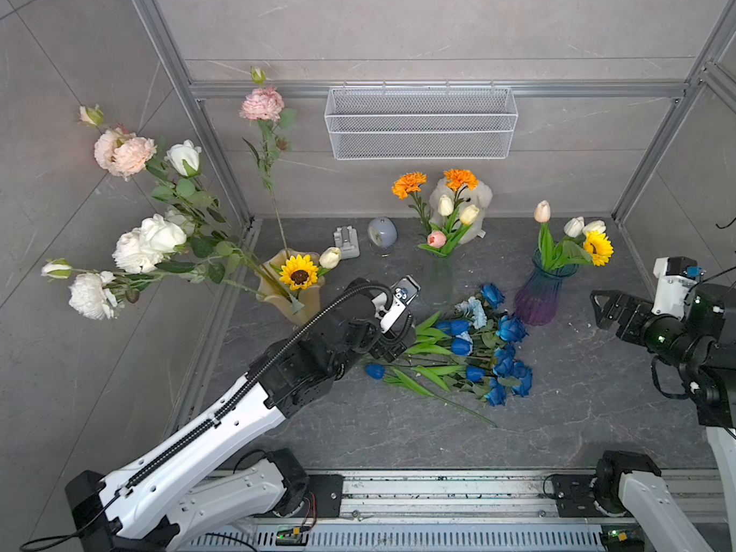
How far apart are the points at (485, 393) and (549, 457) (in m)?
0.174
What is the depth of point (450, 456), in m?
0.803
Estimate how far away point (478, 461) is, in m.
0.796
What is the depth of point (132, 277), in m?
0.582
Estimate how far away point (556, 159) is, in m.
1.095
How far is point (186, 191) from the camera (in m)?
0.693
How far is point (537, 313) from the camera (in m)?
0.941
